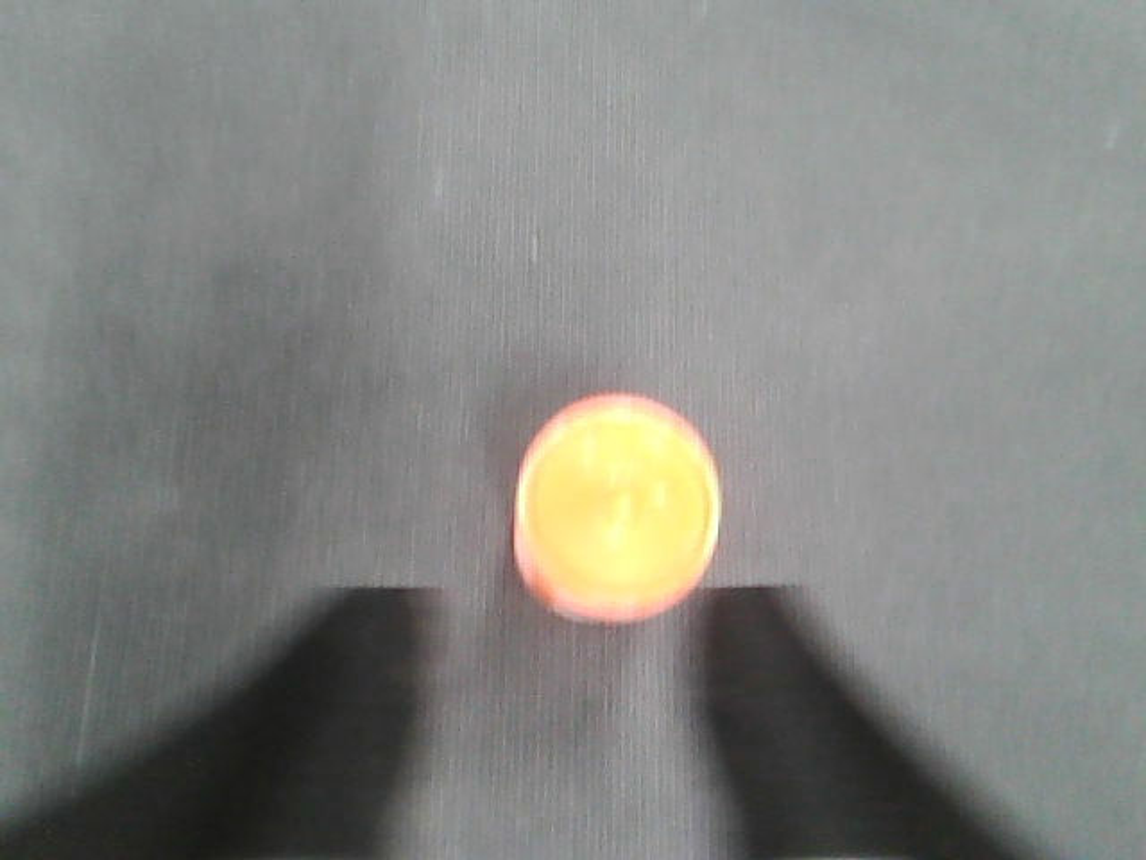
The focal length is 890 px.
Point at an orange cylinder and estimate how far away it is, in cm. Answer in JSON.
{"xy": [620, 506], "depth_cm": 18.9}
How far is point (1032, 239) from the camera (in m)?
0.290
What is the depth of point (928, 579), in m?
0.264
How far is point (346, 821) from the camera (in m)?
0.080
